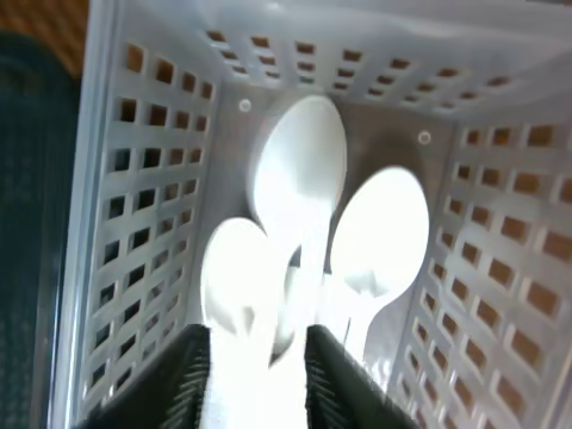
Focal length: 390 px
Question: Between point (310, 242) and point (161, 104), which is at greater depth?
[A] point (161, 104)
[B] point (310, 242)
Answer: B

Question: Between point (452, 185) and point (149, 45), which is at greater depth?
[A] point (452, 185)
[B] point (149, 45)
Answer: A

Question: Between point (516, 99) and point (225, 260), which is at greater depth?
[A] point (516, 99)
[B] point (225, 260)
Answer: B

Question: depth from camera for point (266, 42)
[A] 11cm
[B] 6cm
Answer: A

